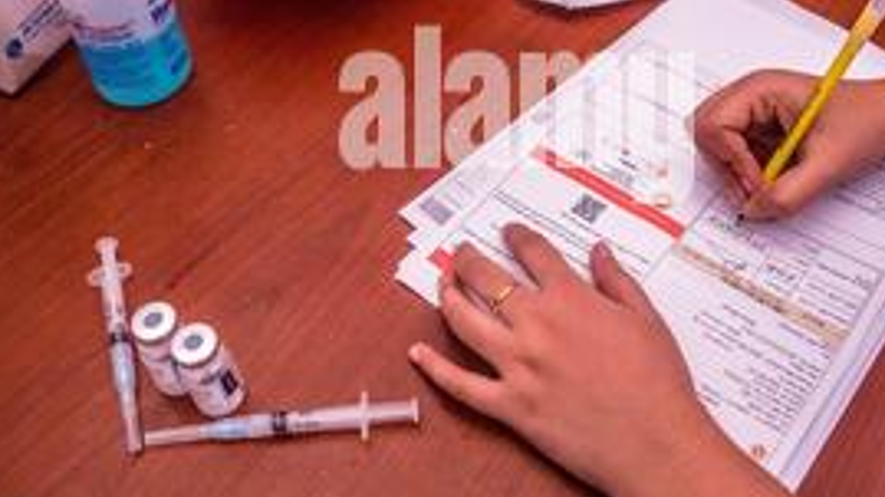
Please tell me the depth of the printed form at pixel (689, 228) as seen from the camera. about 24.1 inches
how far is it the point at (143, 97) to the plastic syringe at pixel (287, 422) about 8.9 inches
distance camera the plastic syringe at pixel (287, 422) about 21.0 inches
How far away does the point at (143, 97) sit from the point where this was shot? about 26.1 inches
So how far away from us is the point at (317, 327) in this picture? about 22.5 inches
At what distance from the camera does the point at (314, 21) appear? about 28.6 inches
